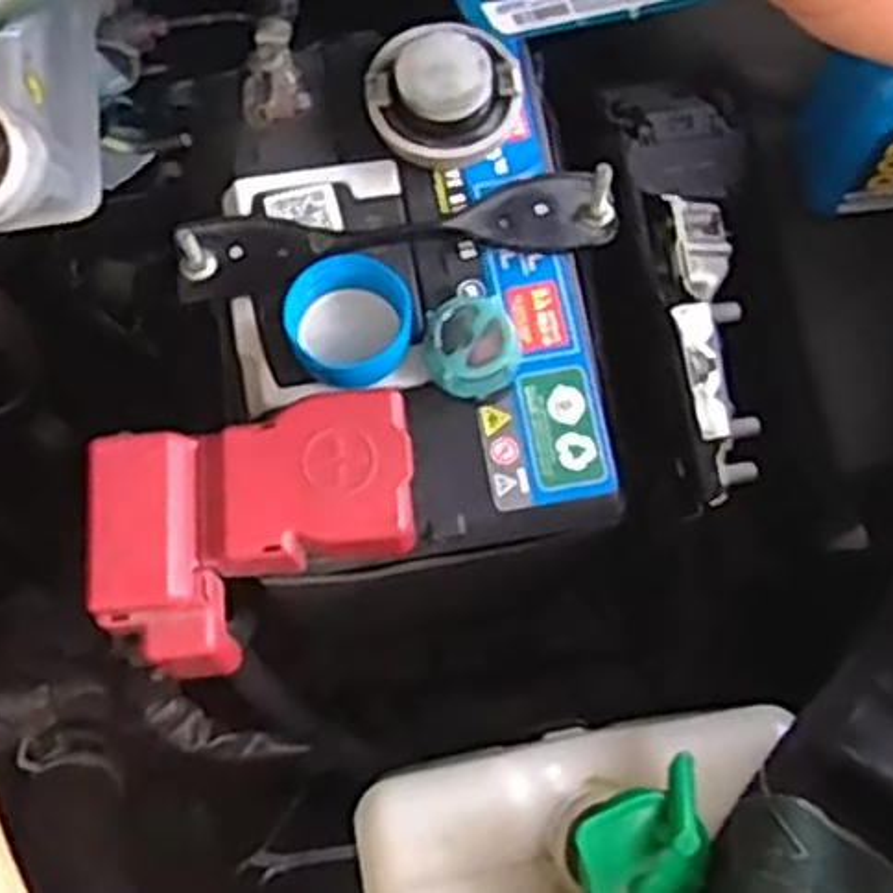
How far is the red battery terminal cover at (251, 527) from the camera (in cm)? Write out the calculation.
Edges: (88, 538), (418, 538)
True span ~ 10.2 cm
Span in the image = 418 - 88 = 330 px
Focal length ~ 1200 px
Depth = focal length * true span / span in the image = 1200 * 10.2 / 330 = 37.1 cm
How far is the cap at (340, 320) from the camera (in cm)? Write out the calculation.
Edges: (349, 252), (349, 389)
True span ~ 4.5 cm
Span in the image = 389 - 252 = 137 px
Depth = focal length * true span / span in the image = 1200 * 4.5 / 137 = 39.4 cm
